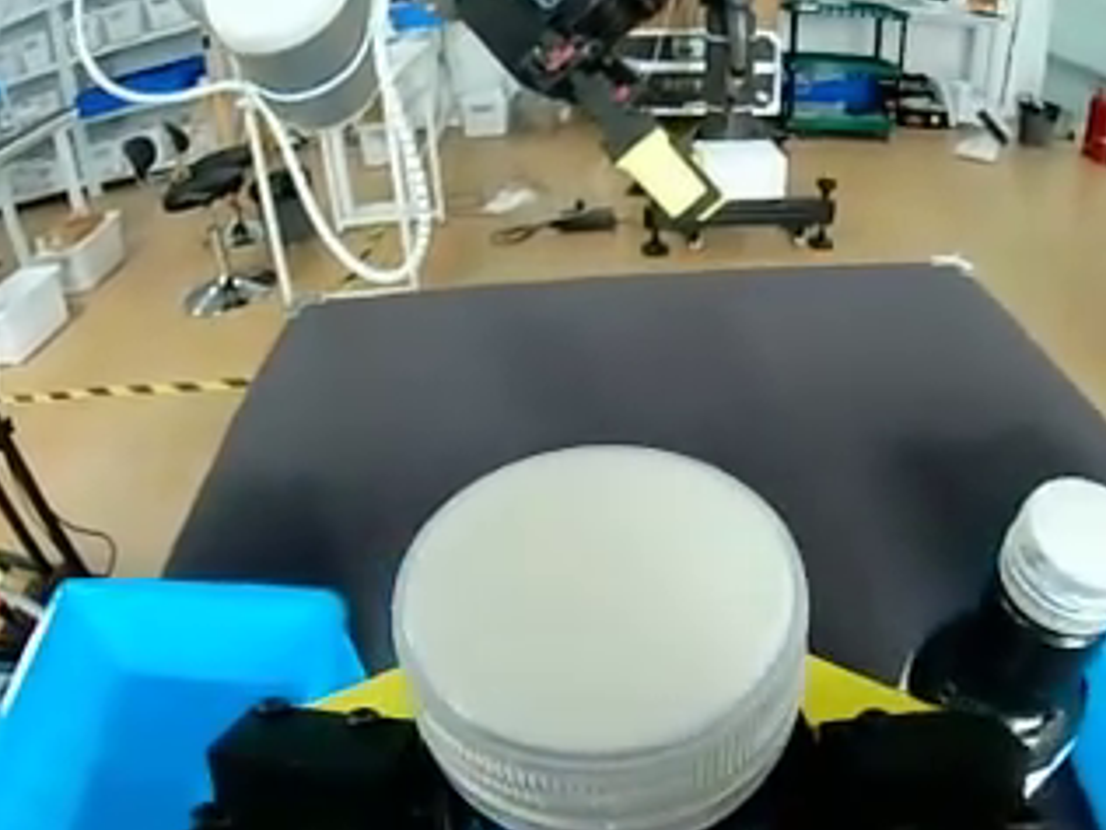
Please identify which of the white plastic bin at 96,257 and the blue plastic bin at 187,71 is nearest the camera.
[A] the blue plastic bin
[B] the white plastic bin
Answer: B
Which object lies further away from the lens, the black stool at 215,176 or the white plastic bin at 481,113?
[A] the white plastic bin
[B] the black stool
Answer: A
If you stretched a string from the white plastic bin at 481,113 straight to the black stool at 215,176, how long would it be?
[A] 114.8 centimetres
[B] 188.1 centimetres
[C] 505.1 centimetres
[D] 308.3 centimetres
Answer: B
